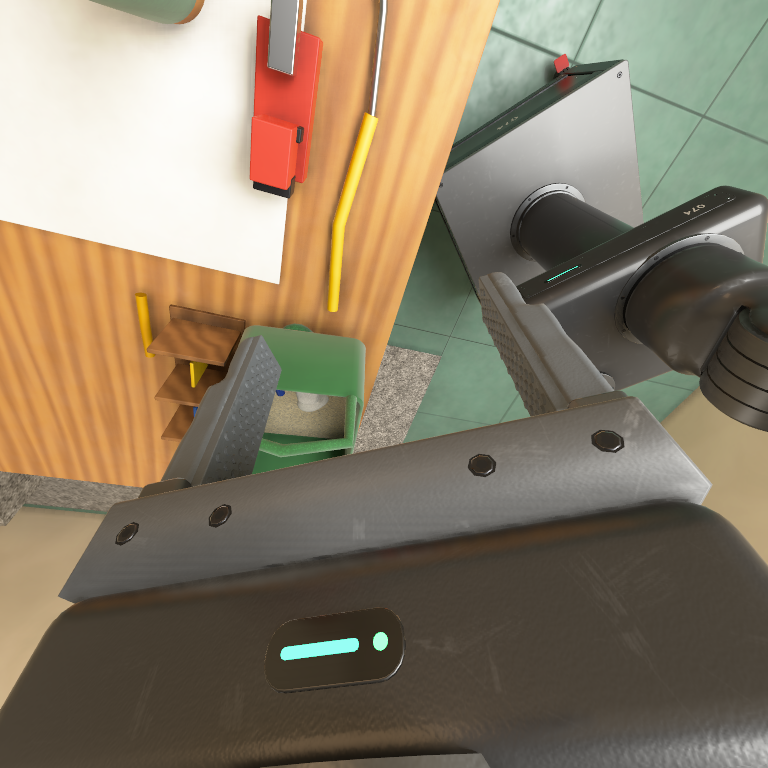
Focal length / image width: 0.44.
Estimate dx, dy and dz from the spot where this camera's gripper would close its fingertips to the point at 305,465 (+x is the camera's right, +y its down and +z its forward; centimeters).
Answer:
(-1.1, 4.1, -7.9)

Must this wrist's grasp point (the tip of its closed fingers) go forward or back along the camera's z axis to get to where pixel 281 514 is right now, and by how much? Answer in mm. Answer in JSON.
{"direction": "back", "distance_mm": 87}

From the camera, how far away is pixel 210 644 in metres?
0.052

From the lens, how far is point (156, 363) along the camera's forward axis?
0.668 meters

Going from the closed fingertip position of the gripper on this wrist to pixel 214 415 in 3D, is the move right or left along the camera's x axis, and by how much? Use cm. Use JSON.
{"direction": "left", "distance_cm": 5.0}

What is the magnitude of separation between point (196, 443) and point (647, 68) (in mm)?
1486

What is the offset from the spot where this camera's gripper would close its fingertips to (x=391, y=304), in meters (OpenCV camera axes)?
(0.018, -0.111, 0.458)

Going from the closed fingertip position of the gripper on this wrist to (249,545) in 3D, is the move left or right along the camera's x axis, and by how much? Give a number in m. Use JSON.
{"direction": "left", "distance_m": 0.018}

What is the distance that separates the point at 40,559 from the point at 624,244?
115.88 inches

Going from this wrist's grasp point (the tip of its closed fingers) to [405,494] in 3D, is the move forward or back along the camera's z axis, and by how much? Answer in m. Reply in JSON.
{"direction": "back", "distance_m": 0.090}

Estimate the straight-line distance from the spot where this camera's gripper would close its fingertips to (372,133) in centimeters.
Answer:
41.1

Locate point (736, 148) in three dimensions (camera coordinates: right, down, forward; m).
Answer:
(1.106, -0.739, 1.127)

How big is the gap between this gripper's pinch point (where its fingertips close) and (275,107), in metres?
0.405

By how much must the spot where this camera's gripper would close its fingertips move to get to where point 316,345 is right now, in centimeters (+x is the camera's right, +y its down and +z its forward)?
(-10.1, -3.6, 41.3)

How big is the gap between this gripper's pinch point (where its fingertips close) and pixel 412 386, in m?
1.533

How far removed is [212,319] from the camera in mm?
607

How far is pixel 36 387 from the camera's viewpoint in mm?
693

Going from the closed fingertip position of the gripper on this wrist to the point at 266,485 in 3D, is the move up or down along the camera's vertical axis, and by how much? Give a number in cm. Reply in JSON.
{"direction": "down", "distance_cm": 4.5}

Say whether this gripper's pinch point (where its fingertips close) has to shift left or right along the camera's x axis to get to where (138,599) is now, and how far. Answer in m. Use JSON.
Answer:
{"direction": "left", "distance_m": 0.036}

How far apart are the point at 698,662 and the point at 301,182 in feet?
1.725
